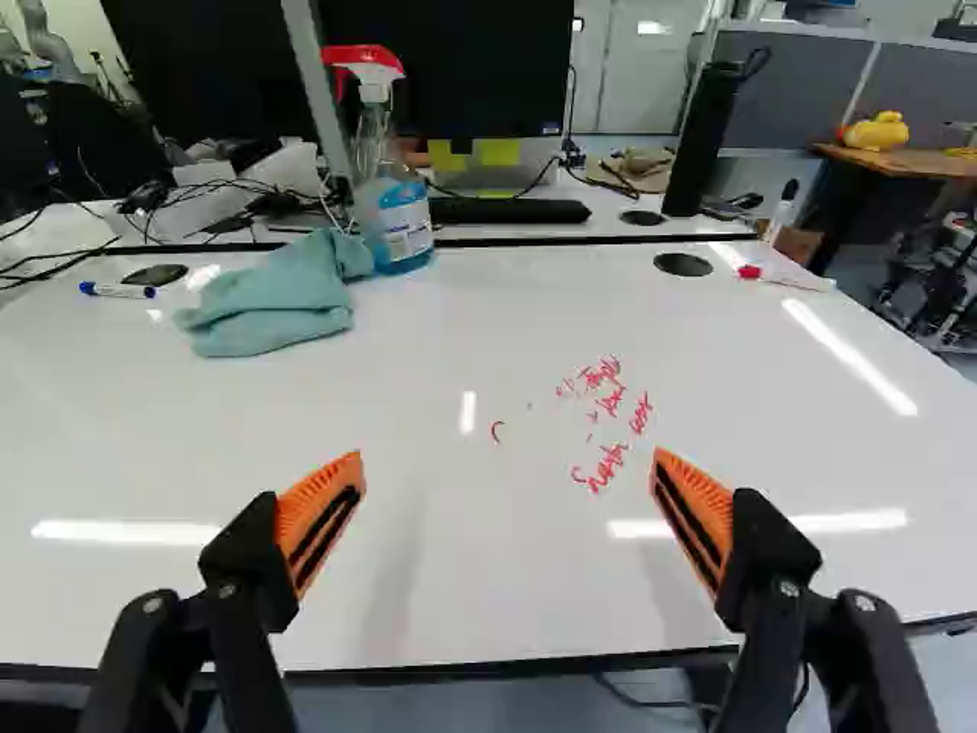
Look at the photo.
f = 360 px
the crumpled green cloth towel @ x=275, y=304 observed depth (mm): 422
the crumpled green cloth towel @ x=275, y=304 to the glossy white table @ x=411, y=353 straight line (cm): 17.6
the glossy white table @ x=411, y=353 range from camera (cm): 39.9
